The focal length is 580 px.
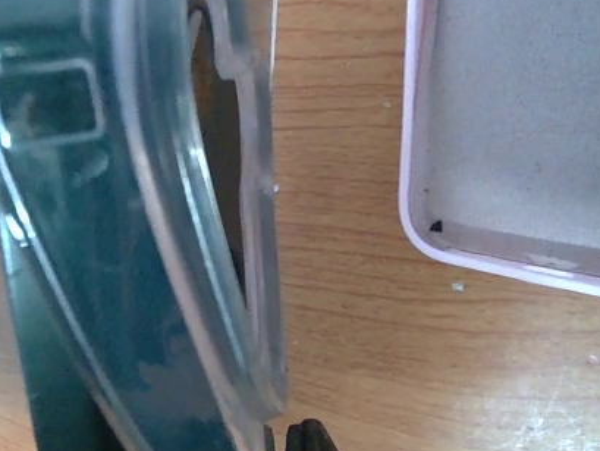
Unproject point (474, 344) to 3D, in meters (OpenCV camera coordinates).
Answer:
(0.048, 0.033, 0.161)

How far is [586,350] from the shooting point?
147 mm

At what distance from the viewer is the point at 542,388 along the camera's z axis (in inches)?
6.06

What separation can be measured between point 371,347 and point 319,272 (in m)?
0.03

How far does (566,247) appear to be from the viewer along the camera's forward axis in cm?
13.9

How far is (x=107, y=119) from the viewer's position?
48 mm

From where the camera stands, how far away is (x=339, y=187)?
0.17 meters

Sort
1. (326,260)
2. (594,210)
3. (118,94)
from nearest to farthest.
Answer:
(118,94) → (594,210) → (326,260)

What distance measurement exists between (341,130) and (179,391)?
0.405 ft

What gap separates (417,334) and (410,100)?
66 millimetres

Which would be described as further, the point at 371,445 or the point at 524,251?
the point at 371,445

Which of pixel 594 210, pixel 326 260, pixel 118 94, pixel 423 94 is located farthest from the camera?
pixel 326 260

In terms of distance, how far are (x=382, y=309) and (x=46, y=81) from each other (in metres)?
0.14

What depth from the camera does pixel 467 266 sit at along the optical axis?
0.476ft

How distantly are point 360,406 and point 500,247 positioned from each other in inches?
2.75

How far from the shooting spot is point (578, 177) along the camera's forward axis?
0.13 metres

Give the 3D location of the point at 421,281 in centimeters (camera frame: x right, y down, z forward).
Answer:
(3.4, 1.6, 16.6)

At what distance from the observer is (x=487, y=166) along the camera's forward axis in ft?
0.48

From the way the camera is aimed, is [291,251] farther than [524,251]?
Yes

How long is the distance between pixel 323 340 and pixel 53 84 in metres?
0.15

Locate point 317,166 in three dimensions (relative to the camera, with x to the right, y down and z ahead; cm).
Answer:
(0.5, -1.8, 17.5)

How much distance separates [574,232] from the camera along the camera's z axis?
13.7 cm

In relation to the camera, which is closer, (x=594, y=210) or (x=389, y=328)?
(x=594, y=210)
